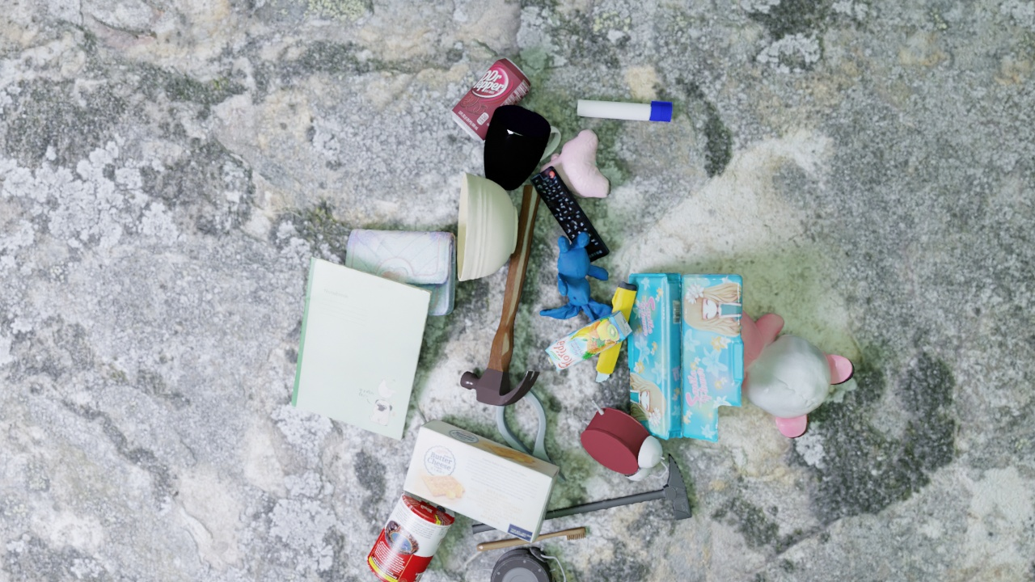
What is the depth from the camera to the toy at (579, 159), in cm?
106.1
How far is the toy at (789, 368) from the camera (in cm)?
103.2
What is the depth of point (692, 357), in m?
0.979
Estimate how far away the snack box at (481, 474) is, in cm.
107.3
